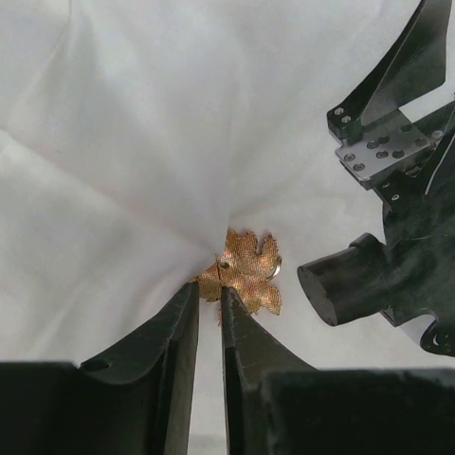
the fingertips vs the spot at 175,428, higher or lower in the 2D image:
higher
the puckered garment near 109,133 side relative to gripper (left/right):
left
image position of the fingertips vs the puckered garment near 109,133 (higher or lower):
lower
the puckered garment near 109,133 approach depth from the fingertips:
0.026 metres
